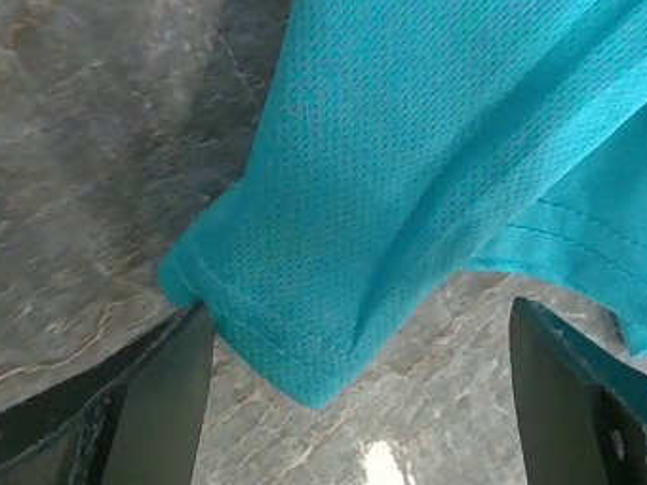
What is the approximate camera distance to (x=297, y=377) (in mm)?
146

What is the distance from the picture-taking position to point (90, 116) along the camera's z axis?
14.6 centimetres

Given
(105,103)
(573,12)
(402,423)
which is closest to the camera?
(573,12)

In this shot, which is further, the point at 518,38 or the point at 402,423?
the point at 402,423

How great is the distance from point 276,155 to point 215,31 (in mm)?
33

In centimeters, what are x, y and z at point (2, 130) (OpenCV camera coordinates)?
(-6.0, -2.1, 14.1)

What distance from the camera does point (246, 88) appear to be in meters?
0.155

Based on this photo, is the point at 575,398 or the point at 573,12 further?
the point at 573,12

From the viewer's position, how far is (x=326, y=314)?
142 mm

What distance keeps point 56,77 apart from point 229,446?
9.1 cm

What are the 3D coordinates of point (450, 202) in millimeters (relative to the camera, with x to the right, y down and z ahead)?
(23, -7, 135)

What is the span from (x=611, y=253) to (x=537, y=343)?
0.181 feet

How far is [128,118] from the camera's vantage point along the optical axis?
0.149m

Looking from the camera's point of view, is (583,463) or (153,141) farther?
(153,141)

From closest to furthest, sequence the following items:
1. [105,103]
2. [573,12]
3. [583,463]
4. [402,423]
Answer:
[583,463]
[573,12]
[105,103]
[402,423]

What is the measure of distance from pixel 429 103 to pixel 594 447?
68mm

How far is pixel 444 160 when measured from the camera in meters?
0.135

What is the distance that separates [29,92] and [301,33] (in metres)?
0.053

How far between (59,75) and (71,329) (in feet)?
0.169

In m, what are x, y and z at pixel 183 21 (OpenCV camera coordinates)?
(-0.027, -0.043, 0.147)

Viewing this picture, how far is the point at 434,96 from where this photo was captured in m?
0.132

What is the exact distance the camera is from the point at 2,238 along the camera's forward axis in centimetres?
14.7

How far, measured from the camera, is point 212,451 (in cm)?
17.6
